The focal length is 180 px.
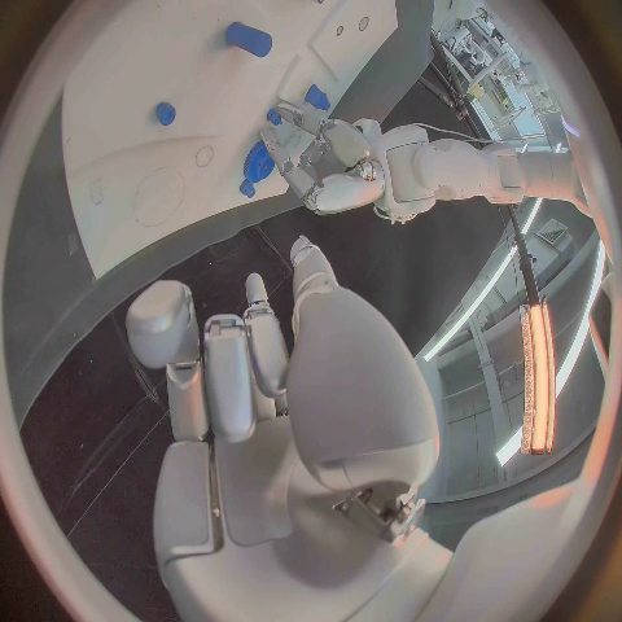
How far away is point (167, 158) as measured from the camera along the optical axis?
0.115 m

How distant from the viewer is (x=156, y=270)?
0.207 m

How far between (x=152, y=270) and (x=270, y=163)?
222mm

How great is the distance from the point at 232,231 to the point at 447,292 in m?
1.127

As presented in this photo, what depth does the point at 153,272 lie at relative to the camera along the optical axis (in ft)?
0.675

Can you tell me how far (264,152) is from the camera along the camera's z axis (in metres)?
0.212

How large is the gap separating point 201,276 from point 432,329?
4.367ft

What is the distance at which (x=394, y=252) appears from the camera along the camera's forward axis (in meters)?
0.836

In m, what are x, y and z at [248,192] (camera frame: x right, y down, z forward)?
(-0.092, -0.153, 0.252)

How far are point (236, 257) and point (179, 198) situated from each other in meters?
0.737

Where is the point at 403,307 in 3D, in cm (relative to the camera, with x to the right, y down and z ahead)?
(57.7, -1.0, 92.4)

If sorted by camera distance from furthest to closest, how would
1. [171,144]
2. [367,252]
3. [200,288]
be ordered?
[367,252] → [200,288] → [171,144]

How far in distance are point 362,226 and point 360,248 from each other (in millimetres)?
92

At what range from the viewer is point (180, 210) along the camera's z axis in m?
0.177

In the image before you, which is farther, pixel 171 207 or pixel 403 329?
pixel 403 329

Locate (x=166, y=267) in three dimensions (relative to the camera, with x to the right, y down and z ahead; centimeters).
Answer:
(-22.3, -5.5, 22.7)

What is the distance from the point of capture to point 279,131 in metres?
0.213

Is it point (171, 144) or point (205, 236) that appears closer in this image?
point (171, 144)

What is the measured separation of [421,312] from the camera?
2.978 ft

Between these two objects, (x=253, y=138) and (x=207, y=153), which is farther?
(x=253, y=138)

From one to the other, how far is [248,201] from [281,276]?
68.9cm

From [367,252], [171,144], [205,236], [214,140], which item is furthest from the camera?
[367,252]

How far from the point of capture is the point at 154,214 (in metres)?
0.145
